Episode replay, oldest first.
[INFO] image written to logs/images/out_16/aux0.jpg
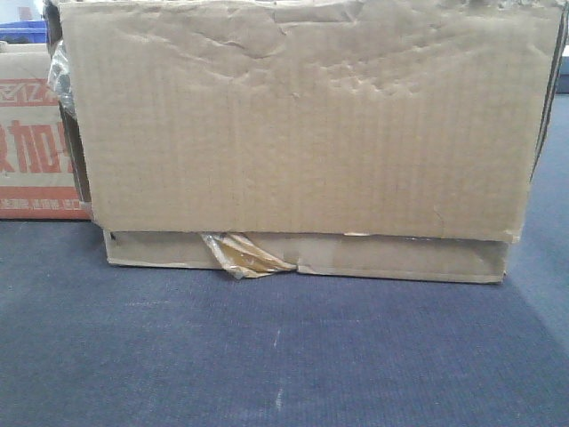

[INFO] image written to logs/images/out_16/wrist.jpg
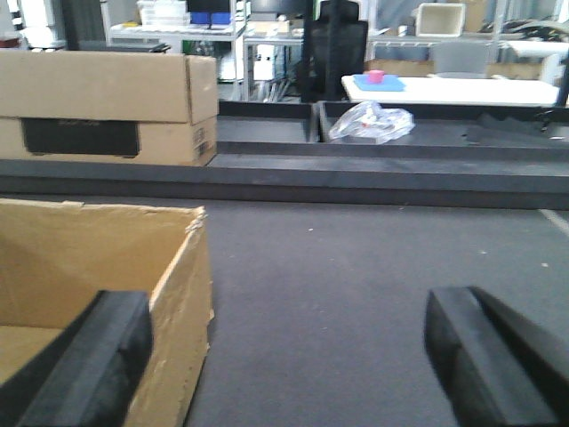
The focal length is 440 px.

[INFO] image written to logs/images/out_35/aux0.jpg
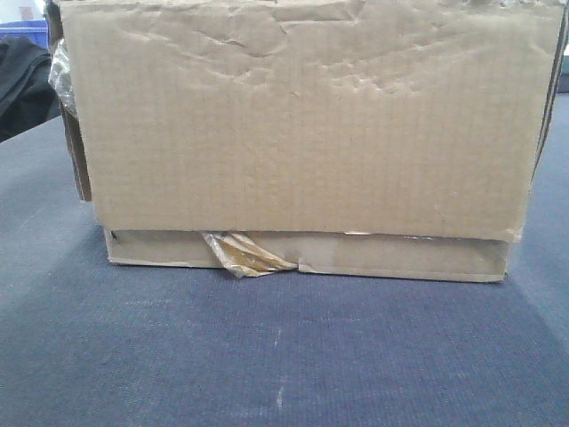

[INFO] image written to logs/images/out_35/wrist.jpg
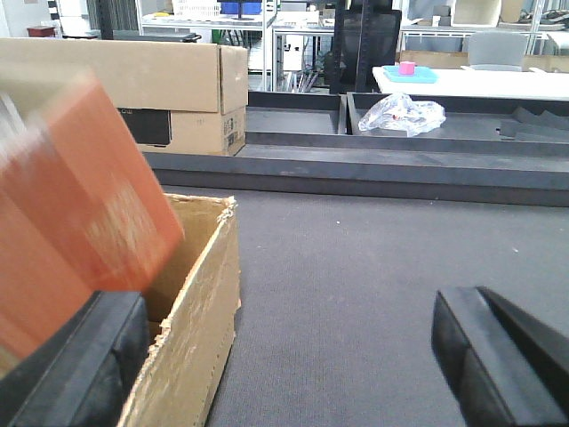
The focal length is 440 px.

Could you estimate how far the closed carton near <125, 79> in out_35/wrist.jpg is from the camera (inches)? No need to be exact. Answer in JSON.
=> {"result_in": 34}
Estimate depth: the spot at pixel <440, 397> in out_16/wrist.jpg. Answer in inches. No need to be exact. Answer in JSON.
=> {"result_in": 20}
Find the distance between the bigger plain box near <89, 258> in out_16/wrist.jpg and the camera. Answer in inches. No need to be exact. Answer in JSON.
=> {"result_in": 20}
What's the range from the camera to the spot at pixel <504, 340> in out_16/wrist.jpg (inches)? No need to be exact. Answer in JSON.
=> {"result_in": 3}
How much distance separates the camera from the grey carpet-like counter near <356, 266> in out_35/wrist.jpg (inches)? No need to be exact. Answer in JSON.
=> {"result_in": 28}
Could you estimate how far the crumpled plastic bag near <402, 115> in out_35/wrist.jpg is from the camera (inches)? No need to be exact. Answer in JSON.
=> {"result_in": 61}
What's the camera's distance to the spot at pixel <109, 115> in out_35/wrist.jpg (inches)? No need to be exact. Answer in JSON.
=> {"result_in": 13}
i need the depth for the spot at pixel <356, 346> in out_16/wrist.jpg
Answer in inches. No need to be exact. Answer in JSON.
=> {"result_in": 22}
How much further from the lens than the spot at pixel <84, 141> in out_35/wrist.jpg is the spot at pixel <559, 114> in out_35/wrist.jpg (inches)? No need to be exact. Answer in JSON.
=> {"result_in": 58}
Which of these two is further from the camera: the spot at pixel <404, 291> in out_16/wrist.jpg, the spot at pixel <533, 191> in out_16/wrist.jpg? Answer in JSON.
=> {"result": "spot at pixel <533, 191> in out_16/wrist.jpg"}
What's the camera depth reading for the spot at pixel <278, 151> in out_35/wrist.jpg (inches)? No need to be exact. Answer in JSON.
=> {"result_in": 45}
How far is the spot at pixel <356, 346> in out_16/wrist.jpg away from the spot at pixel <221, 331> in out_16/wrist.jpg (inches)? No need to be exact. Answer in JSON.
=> {"result_in": 7}
